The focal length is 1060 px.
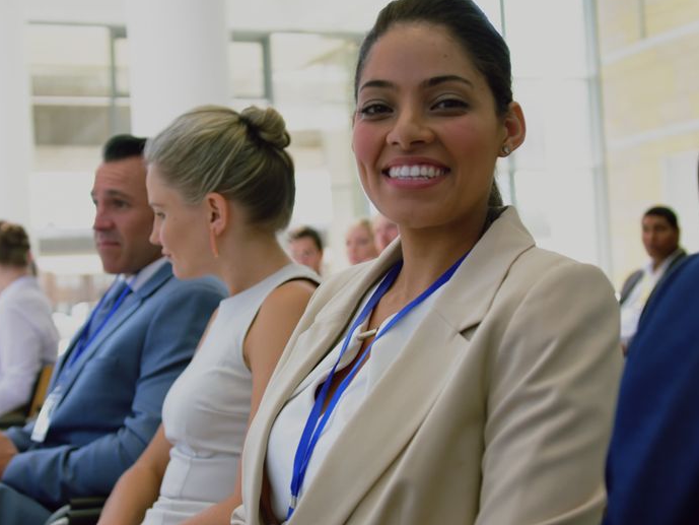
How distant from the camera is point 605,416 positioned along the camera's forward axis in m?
1.44

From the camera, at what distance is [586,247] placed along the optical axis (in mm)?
15996

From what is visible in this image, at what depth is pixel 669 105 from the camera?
14596 millimetres

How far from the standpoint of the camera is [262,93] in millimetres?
15129

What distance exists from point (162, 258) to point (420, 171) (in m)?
1.50

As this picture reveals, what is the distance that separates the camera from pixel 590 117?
15.9 metres

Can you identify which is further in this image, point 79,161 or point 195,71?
point 79,161

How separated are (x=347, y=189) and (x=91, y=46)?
4.06m

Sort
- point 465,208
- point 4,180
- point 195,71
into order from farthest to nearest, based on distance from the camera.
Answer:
point 4,180 > point 195,71 > point 465,208

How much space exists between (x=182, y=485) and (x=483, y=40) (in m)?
1.23

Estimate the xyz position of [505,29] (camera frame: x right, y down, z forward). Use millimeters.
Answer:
(2213, -3290, 15040)

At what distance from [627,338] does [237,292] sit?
4356 millimetres

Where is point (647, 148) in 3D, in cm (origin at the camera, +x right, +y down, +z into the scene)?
(423, -161, 1506)

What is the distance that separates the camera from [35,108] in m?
14.3

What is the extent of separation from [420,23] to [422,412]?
669 mm

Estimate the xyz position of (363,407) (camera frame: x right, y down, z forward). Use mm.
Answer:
(21, 217, 1593)

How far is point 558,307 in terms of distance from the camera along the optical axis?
151cm

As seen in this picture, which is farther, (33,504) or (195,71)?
(195,71)

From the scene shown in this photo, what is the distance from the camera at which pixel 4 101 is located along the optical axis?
11796 millimetres

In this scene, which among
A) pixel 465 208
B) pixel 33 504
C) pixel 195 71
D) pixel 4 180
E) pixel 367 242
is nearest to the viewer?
pixel 465 208

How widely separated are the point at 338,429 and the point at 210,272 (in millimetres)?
975

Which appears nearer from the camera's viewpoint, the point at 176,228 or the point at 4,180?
the point at 176,228

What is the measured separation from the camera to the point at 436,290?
1772 millimetres
